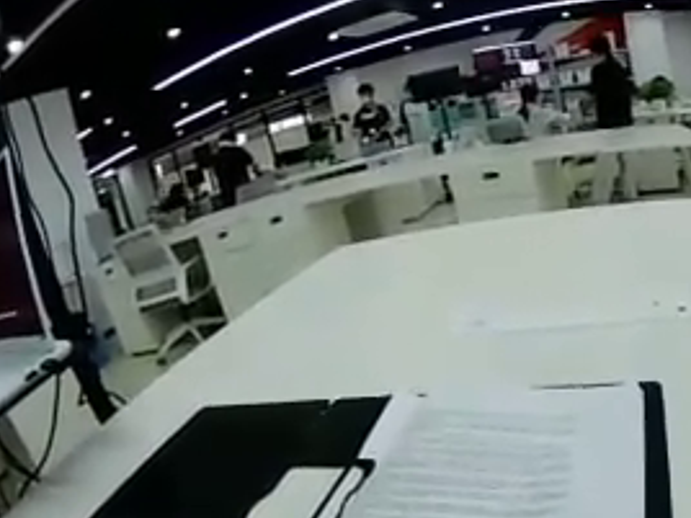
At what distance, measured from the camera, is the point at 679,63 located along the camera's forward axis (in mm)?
5512

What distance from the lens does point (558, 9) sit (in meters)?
5.823

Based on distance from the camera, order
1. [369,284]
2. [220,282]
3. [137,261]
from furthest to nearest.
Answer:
[137,261] > [220,282] > [369,284]

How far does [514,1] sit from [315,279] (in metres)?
6.055

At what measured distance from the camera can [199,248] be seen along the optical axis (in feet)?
11.193

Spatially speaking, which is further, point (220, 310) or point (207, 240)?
point (220, 310)

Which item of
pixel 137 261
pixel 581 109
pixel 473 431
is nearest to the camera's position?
pixel 473 431

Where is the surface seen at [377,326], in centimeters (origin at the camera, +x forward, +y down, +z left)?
(68.7, 8.5, -4.1)

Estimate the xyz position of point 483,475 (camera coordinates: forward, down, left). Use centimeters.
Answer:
(31.9, 13.7, -8.7)

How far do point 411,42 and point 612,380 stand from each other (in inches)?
251.37

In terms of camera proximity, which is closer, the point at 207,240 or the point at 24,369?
the point at 24,369

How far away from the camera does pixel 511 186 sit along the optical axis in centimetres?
232.7

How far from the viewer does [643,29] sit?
559.1 cm

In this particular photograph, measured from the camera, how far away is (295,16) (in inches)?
206.66

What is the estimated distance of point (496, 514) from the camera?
11.04 inches

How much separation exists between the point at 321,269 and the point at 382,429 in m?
0.719

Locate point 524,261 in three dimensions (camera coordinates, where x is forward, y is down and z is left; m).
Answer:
(0.777, -0.002, -0.262)

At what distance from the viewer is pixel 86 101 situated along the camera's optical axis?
539.0cm

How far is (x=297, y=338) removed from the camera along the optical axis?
73.8 cm

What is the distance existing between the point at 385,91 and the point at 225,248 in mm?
3945

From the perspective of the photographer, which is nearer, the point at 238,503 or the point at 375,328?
the point at 238,503

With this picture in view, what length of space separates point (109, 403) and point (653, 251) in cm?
83.2

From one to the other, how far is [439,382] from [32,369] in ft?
1.473
